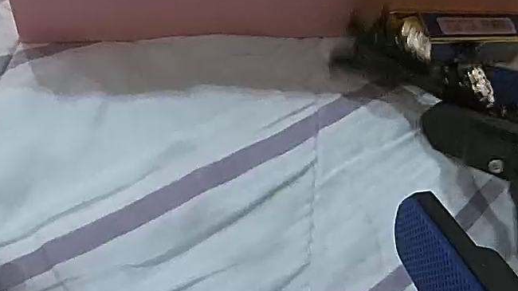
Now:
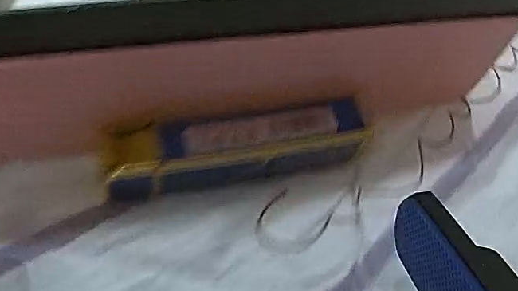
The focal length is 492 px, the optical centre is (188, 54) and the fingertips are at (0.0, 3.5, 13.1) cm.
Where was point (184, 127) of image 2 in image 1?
[434, 16]
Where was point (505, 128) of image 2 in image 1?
out of view
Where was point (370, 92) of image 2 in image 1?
out of view
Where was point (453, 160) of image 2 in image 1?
out of view
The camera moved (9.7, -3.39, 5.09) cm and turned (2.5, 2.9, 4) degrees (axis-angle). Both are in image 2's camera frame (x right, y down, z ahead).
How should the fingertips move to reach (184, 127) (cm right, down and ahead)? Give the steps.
Match in image 1: (434, 16)
Lens distortion: too large to triangulate
Estimated depth ≈ 13.1 cm
Right of the camera = (x - centre x) * depth / focal length = (184 - 188) * 13.1 / 492 = -0.1 cm
Down from the camera = (y - centre y) * depth / focal length = (127 - 54) * 13.1 / 492 = 1.9 cm
From the fingertips = (right, down, depth) - fingertips = (-0.1, 1.9, 13.1) - (0.0, 3.5, 13.1) = (-0.1, -1.6, 0.0) cm
Would the fingertips close on that exact spot? maybe
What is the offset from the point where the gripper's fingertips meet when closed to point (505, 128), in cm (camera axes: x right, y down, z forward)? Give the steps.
Match in image 1: out of view, so can't triangulate
Estimated depth ≈ 15.8 cm
Right of the camera ≈ 12.1 cm
Down from the camera ≈ 2.8 cm
From the fingertips = (right, down, depth) - fingertips = (12.1, 2.8, 15.8) - (0.0, 3.5, 13.1) = (12.1, -0.7, 2.7) cm
Would the fingertips close on that exact spot? no
